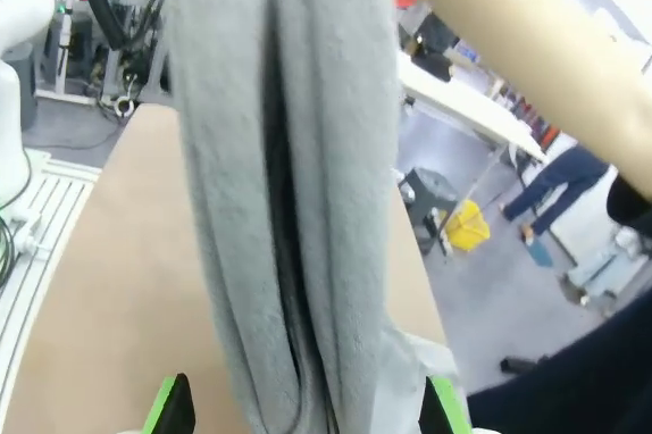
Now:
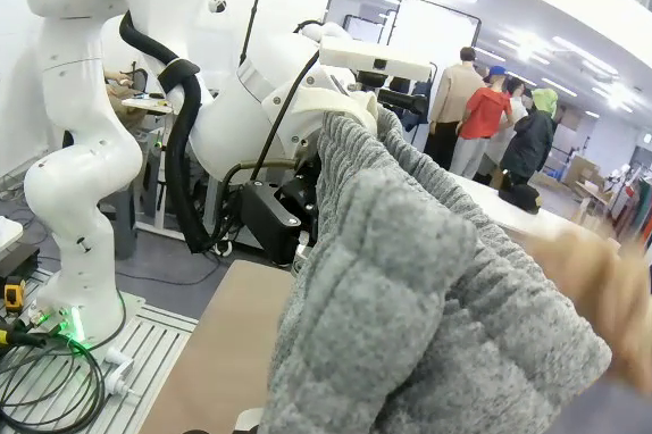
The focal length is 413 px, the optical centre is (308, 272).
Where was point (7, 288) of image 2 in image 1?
out of view
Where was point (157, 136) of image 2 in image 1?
[59, 2]
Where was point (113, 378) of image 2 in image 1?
[22, 236]
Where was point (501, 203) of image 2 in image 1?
[412, 68]
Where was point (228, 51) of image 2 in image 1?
out of view
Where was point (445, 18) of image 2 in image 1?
out of view
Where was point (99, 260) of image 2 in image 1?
[5, 113]
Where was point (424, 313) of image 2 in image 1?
moved
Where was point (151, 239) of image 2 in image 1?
[52, 106]
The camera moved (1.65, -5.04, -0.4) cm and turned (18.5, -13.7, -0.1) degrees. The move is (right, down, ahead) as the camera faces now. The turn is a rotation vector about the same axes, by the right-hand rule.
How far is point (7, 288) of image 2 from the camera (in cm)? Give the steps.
Match in image 1: out of view, so can't triangulate
Depth by eye ≈ 70.3 cm
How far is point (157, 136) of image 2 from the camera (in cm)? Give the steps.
Match in image 1: (59, 2)
Lens distortion: too large to triangulate
Depth by eye ≈ 253.2 cm
